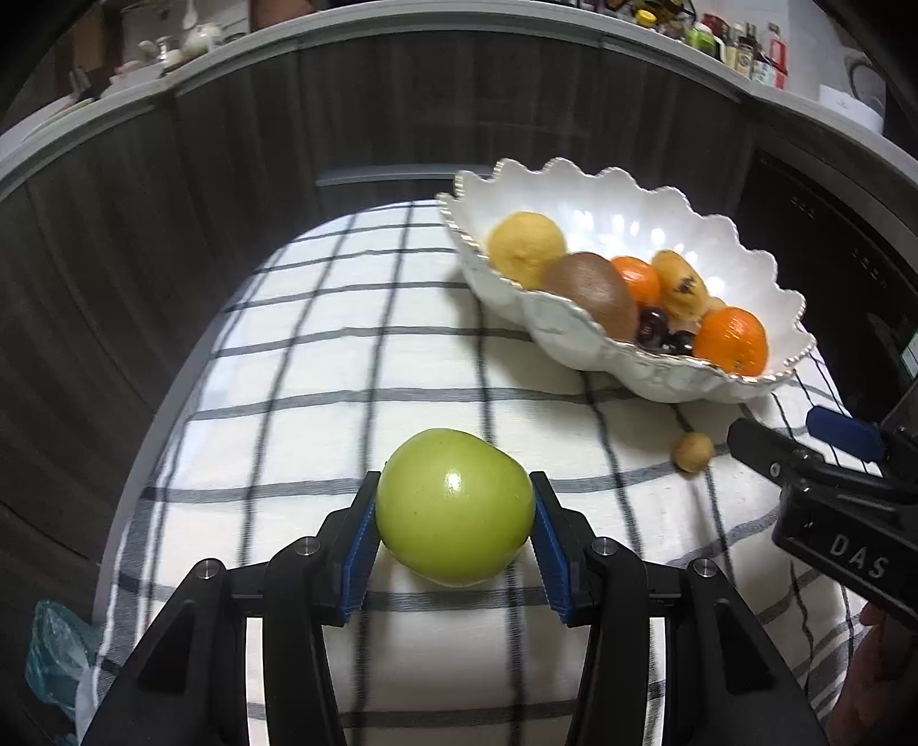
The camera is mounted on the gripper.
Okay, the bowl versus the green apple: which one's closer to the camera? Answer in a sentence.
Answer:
The green apple is closest.
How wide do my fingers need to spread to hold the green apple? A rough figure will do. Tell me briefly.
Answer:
0.04 meters wide.
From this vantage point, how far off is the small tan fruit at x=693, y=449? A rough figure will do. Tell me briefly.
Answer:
0.15 meters, roughly.
